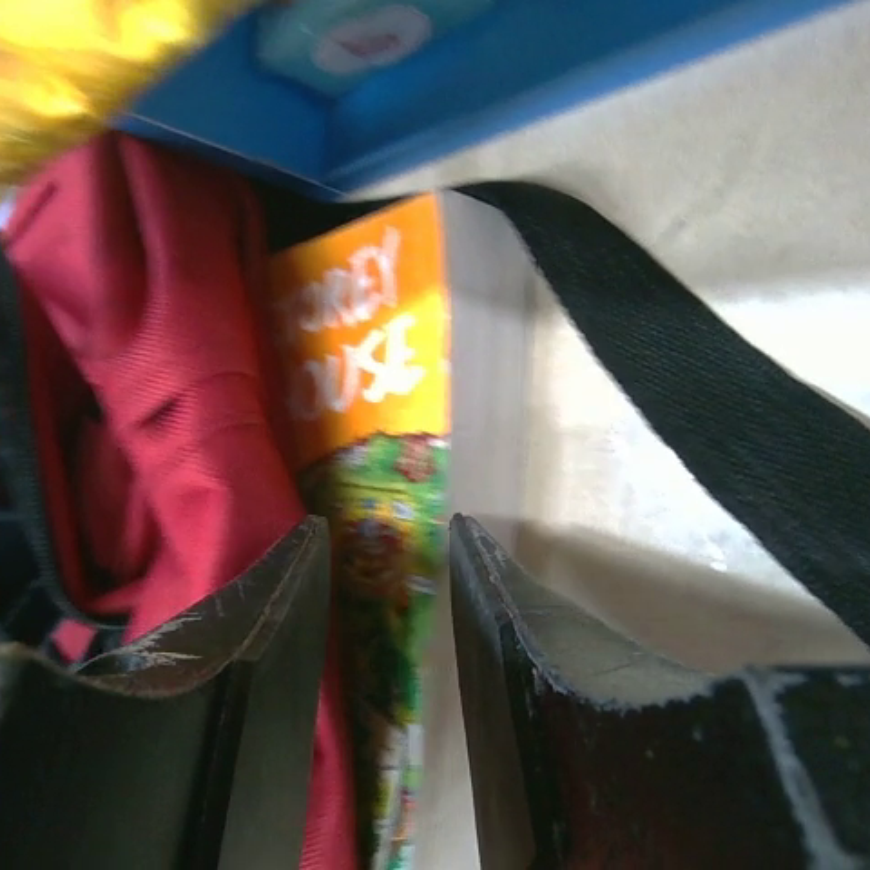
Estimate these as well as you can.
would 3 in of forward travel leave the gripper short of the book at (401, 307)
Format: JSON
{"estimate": false}

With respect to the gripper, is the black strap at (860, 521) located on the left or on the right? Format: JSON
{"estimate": "right"}

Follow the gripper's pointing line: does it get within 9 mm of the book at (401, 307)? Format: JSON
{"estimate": false}

